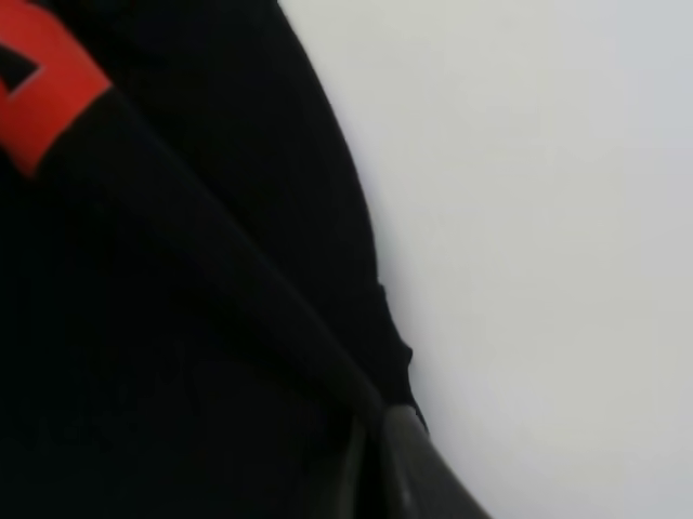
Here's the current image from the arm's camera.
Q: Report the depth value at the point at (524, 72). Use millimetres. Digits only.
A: 225
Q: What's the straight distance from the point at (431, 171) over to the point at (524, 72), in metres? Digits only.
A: 0.05
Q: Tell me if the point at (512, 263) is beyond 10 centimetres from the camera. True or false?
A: true
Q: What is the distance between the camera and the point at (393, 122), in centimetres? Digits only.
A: 21
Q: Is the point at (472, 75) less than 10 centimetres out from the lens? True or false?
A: false
